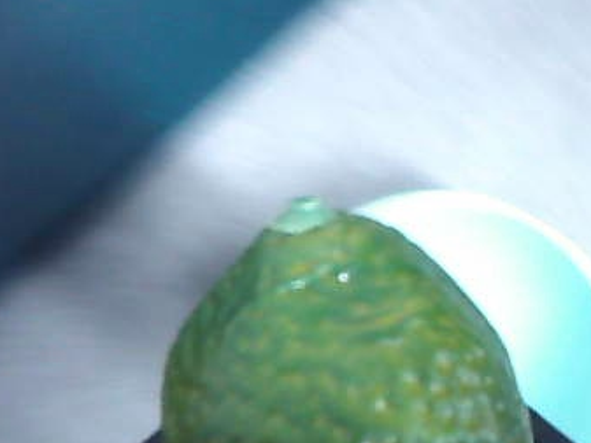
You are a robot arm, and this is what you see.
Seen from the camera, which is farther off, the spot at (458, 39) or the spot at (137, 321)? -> spot at (458, 39)
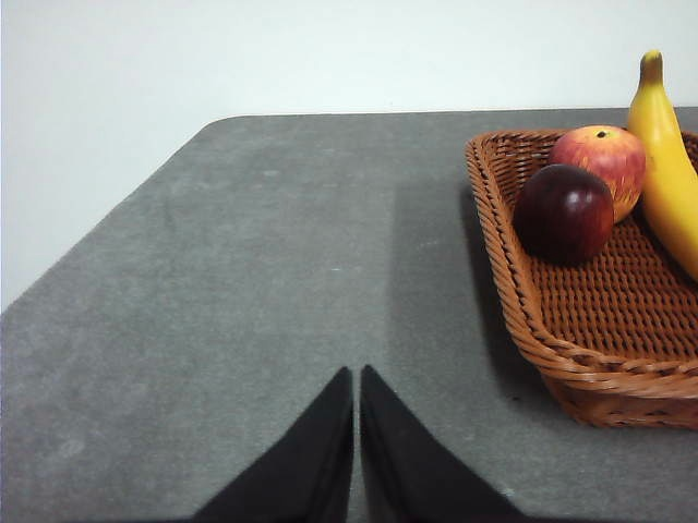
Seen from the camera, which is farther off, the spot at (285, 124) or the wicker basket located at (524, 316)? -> spot at (285, 124)
